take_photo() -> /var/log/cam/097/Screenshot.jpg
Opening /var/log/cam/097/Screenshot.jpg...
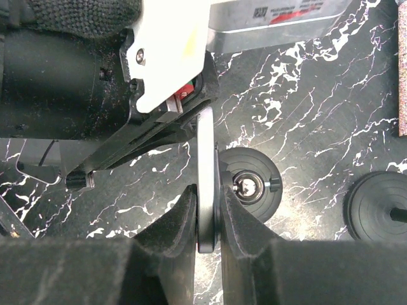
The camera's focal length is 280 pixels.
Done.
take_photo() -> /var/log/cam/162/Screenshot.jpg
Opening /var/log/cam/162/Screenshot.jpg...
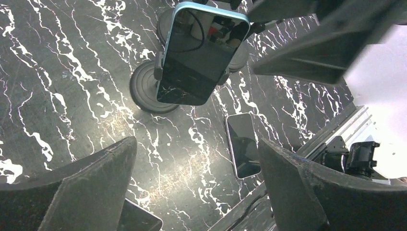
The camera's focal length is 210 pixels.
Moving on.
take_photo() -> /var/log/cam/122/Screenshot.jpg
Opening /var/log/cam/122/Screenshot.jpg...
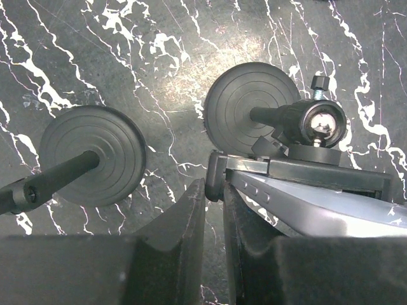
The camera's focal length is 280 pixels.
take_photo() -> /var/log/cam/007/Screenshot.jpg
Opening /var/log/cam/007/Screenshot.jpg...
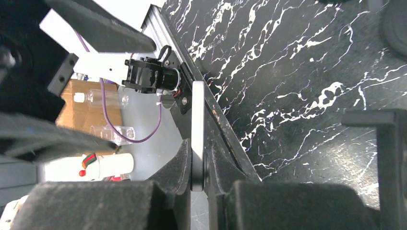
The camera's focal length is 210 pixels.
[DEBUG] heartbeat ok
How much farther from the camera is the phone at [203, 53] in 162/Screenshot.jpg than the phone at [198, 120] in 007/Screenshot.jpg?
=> 3.4 inches
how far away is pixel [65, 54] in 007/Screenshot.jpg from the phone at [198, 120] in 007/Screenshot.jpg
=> 6.3 inches
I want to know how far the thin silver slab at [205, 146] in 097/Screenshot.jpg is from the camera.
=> 5.0 inches
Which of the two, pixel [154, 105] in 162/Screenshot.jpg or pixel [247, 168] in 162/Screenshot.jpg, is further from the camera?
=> pixel [247, 168] in 162/Screenshot.jpg
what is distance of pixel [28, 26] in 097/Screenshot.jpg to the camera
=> 3.4 inches
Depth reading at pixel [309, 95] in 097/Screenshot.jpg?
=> 15.4 inches
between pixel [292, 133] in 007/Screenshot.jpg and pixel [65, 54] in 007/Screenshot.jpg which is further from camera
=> pixel [292, 133] in 007/Screenshot.jpg
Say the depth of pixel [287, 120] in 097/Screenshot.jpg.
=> 15.3 inches
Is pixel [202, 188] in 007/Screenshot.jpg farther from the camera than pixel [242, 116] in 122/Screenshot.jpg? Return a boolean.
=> false
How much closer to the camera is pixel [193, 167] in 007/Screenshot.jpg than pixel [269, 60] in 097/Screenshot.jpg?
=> 11.1 inches
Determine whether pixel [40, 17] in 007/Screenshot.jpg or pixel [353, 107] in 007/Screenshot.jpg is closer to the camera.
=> pixel [40, 17] in 007/Screenshot.jpg
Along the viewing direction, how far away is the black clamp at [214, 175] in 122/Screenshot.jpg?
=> 5.2 inches
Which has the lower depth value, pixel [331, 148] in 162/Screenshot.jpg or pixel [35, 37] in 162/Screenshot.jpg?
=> pixel [35, 37] in 162/Screenshot.jpg
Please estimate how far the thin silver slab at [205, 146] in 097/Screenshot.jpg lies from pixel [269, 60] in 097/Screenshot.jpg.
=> 12.5 inches
